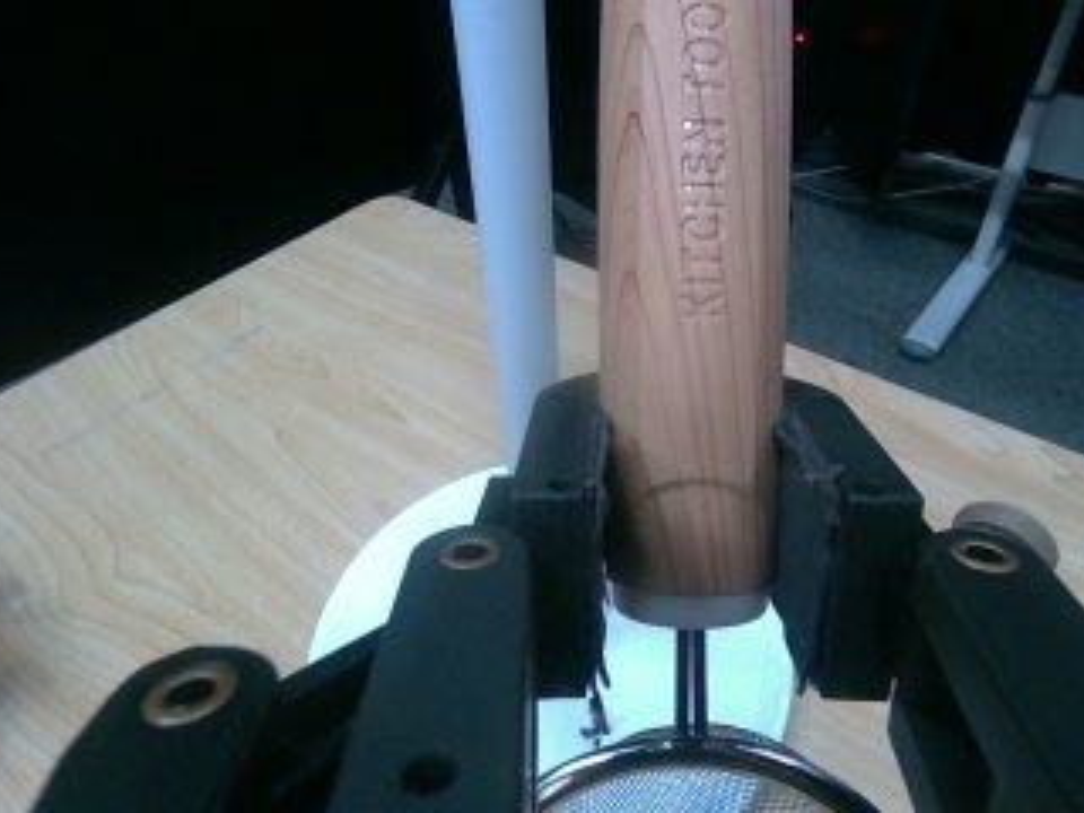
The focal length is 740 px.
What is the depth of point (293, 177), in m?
1.53
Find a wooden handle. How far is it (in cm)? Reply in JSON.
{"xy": [692, 52], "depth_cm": 8.6}
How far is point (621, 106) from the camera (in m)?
0.09
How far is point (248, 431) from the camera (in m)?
0.44
